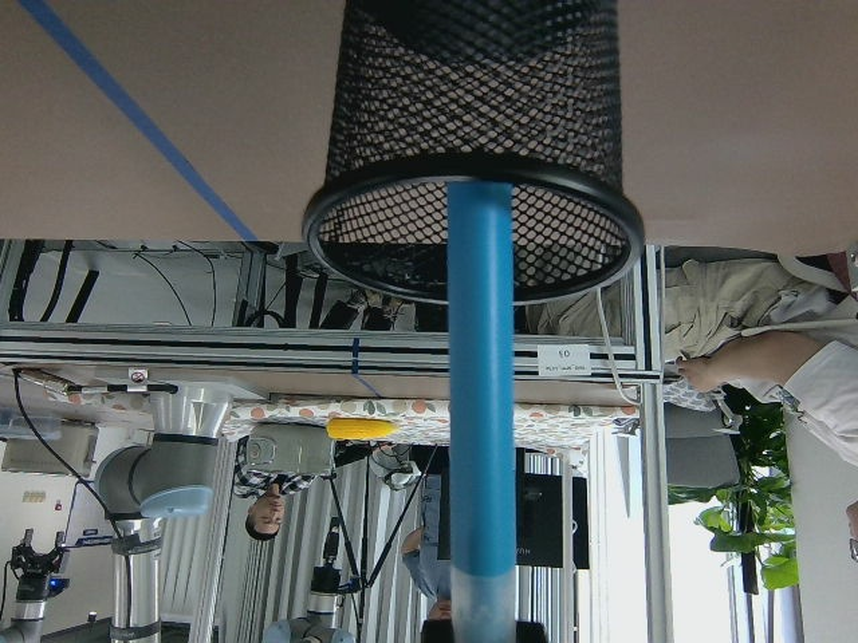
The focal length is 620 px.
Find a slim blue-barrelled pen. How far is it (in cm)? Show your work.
Position in the image: (479, 401)
Opposite edges: (451, 412), (512, 411)
Apparent span = √((512 - 451)² + (412 - 411)²) = 61 px
Real span ≈ 1.1 cm
Distance from the camera = focal length × real span / apparent span = 620 × 1.1 / 61 = 11.2 cm
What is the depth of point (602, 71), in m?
0.11
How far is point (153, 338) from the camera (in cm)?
89.0
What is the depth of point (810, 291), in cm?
110.8
